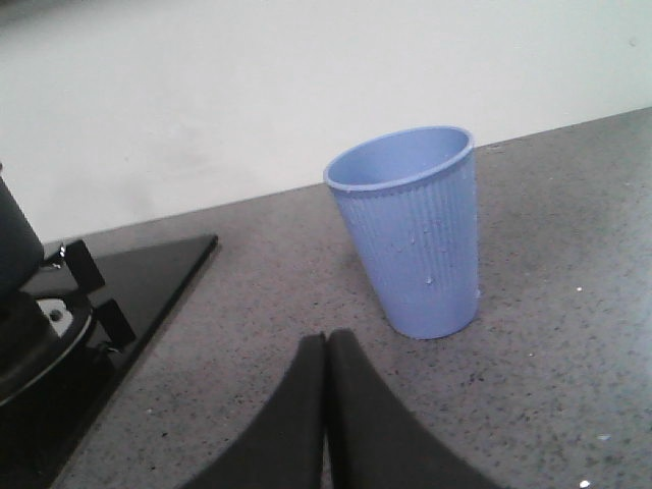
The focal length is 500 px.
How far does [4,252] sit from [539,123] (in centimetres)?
49.3

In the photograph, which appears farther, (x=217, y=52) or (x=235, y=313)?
(x=217, y=52)

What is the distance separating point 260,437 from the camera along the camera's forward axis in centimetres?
7.3

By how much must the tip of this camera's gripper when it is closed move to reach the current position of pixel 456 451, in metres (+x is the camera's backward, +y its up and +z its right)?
(-0.106, -0.065, 0.056)

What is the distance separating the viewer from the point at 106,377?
342mm

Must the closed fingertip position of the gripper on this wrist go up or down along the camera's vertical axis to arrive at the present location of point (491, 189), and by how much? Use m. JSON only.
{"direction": "up", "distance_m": 0.071}

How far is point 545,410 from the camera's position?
23.0cm

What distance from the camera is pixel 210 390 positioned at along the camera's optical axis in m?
0.310

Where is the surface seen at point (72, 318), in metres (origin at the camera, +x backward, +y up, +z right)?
(-0.419, -0.070, -0.214)

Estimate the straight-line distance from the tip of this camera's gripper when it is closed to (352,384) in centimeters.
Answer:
3.0

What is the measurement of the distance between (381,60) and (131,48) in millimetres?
271

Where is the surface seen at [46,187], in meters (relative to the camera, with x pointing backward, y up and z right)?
(-0.637, 0.058, -0.359)

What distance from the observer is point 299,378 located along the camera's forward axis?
0.090 m

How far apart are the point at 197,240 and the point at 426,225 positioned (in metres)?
0.323

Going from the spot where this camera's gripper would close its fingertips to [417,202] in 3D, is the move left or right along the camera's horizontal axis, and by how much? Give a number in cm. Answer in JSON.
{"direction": "right", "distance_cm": 4.1}

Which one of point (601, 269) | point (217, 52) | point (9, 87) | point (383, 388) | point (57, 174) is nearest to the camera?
point (383, 388)

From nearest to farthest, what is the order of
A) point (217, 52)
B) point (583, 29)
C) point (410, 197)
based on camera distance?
point (410, 197) < point (583, 29) < point (217, 52)

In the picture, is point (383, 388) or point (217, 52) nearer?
point (383, 388)

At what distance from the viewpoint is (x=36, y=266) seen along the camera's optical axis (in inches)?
15.12

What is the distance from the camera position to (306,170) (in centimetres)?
58.2

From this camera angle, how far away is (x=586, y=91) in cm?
49.9

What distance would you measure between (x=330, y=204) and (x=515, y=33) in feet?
0.796

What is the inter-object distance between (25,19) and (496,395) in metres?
0.600

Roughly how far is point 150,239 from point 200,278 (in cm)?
15.4

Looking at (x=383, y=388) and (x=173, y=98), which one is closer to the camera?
(x=383, y=388)

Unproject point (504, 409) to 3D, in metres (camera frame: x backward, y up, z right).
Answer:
(-0.237, -0.083, 0.083)

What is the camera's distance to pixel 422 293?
271 millimetres
